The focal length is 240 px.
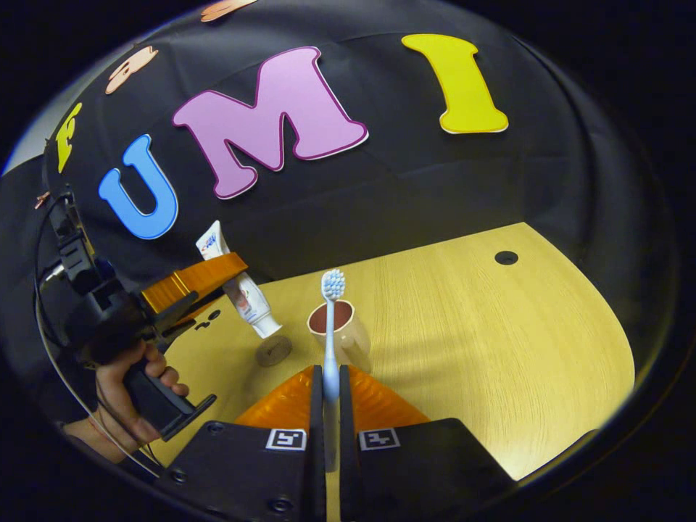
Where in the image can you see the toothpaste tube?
(239,290)

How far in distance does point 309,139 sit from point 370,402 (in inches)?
18.03

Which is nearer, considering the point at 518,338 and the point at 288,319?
the point at 518,338

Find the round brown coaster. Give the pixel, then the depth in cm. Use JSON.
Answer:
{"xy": [272, 351], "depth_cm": 43.5}

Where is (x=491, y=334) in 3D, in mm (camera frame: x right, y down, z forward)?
(220, 123, 290)

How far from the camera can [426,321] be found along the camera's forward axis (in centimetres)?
36.8

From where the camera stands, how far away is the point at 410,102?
330mm

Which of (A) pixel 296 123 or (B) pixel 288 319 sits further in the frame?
(B) pixel 288 319

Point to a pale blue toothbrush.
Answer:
(330, 326)

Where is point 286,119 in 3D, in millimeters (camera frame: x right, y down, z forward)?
(-111, -307, 357)

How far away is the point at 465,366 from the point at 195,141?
2.248ft

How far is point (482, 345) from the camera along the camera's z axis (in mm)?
281

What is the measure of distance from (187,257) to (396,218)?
613 millimetres

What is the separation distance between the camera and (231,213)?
49.8 cm

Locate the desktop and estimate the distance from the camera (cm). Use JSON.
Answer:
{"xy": [500, 348], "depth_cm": 26.1}

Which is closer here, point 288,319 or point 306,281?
point 288,319

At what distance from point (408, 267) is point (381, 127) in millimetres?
347

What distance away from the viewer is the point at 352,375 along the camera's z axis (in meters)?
0.123

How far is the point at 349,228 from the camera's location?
538mm

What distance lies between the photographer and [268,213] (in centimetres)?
50.4

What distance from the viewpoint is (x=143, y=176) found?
1.269 feet
